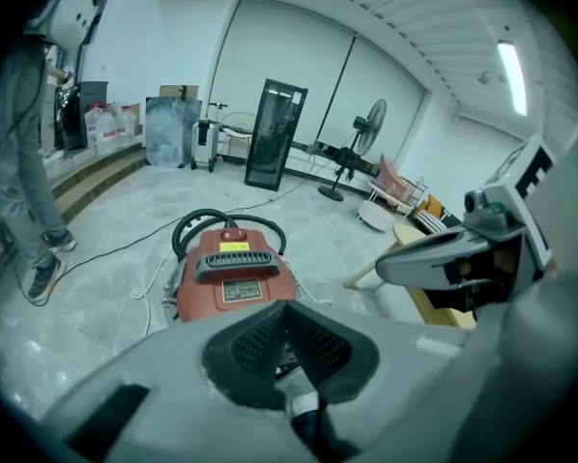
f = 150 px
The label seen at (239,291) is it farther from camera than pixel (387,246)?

no

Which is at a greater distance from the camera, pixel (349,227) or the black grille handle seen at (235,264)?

pixel (349,227)

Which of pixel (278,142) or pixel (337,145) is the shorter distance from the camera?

pixel (278,142)

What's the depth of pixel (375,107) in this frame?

4.4 ft

